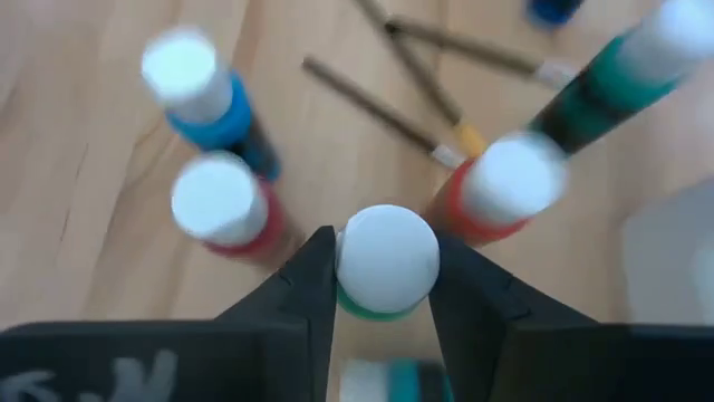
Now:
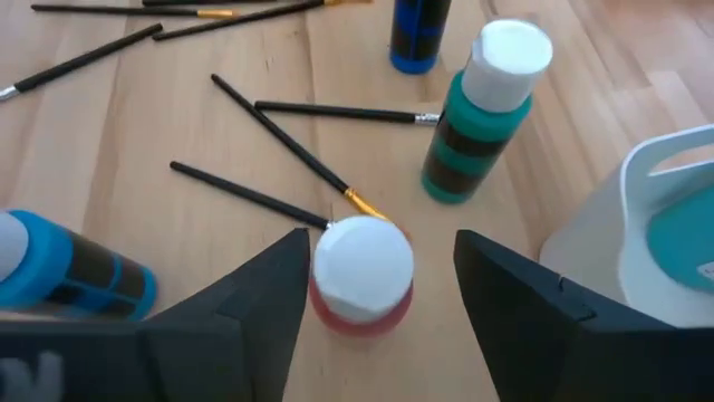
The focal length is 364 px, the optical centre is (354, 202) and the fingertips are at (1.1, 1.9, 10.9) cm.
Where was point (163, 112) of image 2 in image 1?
[301, 9]
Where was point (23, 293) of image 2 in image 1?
[220, 136]
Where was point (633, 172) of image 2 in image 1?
out of view
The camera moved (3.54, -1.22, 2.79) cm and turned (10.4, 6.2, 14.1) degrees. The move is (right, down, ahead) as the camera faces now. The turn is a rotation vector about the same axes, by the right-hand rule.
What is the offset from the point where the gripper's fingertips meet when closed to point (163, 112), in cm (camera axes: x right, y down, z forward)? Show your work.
In image 1: (301, 9)
Lens distortion: small
Without the rotation = (301, 9) rotated by (-10.4, -6.2, -14.1) degrees = (230, 105)
Disparity in x = 230 - 163 = 67 px
Pixels from centre = 230 - 354 = -124 px
Depth = (focal length * move right - pixels from centre * move ahead) / disparity = (364 * 3.54 - (-124) * 2.79) / 67 = (1288.56 - (-345.96)) / 67 = 1634.52 / 67 = 24.4 cm
Right of the camera = (x - centre x) * depth / focal length = (163 - 354) * 24.4 / 364 = -12.8 cm
Down from the camera = (y - centre y) * depth / focal length = (112 - 202) * 24.4 / 364 = -6.0 cm
Offset = (right, down, depth) - fingertips = (-12.8, -6.0, 24.4) - (1.1, 1.9, 10.9) = (-13.9, -7.9, 13.5) cm
Would closing now pinch that exact spot? no
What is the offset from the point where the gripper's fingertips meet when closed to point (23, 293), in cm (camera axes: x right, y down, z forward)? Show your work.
In image 1: (220, 136)
Lens distortion: small
Without the rotation = (220, 136) rotated by (-10.4, -6.2, -14.1) degrees = (170, 241)
Disparity in x = 170 - 23 = 147 px
Pixels from centre = 170 - 354 = -184 px
Depth = (focal length * move right - pixels from centre * move ahead) / disparity = (364 * 3.54 - (-184) * 2.79) / 147 = (1288.56 - (-513.36)) / 147 = 1801.92 / 147 = 12.3 cm
Right of the camera = (x - centre x) * depth / focal length = (23 - 354) * 12.3 / 364 = -11.2 cm
Down from the camera = (y - centre y) * depth / focal length = (293 - 202) * 12.3 / 364 = 3.1 cm
Offset = (right, down, depth) - fingertips = (-11.2, 3.1, 12.3) - (1.1, 1.9, 10.9) = (-12.3, 1.2, 1.4) cm
Would closing now pinch that exact spot? no
